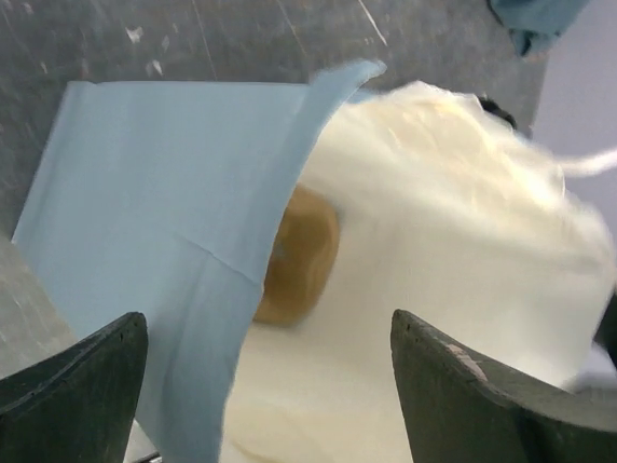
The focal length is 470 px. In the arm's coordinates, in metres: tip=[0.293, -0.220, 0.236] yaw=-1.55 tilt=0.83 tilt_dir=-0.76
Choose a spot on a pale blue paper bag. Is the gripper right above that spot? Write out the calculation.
Pale blue paper bag: at (172, 209)
Going straight down, the gripper lands at: (67, 205)
Error right in the image ≈ -0.011 m, after correcting for the viewing angle (in raw pixels, the point is right of the landing spot)
Error up in the image ≈ 0.030 m
Image right, in the arm's axes = (cos(yaw), sin(yaw)) = (cos(-1.55), sin(-1.55)) = (0.021, -1.000)
Image up, in the arm's axes = (-sin(yaw), cos(yaw)) = (1.000, 0.021)
Move = error right * image right + error up * image up = -0.011 * (0.021, -1.000) + 0.030 * (1.000, 0.021) = (0.030, 0.012) m
New position = tip + move = (0.293, -0.220) + (0.030, 0.012) = (0.323, -0.208) m
Distance to move = sqrt(0.030^2 + 0.012^2) = 0.032 m
Lined up (within 0.02 m)? 0.032 >= 0.02, so no
